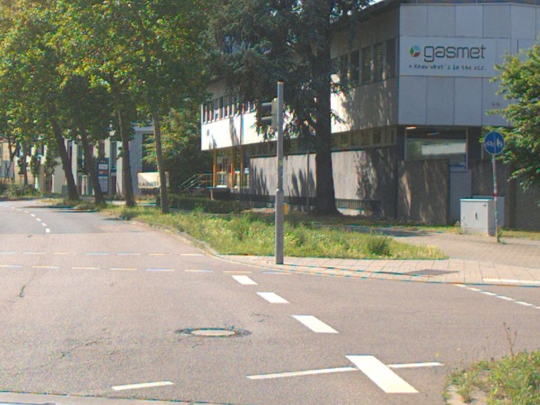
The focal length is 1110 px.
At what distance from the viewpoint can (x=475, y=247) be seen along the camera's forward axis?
27.9 meters

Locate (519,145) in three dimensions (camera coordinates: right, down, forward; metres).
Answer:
(8.08, -1.77, 36.93)

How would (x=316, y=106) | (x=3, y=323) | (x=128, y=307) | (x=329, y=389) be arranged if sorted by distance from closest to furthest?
(x=329, y=389), (x=3, y=323), (x=128, y=307), (x=316, y=106)

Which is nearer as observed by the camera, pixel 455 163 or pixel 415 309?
pixel 415 309

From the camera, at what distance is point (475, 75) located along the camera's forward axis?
151 feet

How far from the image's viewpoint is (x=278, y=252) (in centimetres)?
2166

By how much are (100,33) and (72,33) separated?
13.3 ft

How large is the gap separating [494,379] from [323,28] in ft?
119

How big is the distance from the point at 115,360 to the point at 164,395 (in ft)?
4.67

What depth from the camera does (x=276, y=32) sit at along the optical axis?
4532 cm

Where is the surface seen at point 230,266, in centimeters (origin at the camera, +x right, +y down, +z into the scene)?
(-73, 111, 2018)

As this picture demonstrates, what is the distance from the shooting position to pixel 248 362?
9419mm

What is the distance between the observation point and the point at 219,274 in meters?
18.5

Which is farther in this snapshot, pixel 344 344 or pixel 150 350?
pixel 344 344

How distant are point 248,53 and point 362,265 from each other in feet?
74.4

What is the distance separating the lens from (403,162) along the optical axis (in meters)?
46.6

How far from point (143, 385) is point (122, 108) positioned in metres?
46.0

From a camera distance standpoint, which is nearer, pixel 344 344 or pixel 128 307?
pixel 344 344

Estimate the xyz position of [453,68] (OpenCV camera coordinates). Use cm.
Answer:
(743, -523, 4594)

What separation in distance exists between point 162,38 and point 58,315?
2951 centimetres

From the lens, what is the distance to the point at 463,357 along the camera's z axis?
9537 millimetres

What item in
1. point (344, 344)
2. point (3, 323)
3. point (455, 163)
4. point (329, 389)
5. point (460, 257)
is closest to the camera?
point (329, 389)

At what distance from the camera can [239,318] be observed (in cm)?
1211
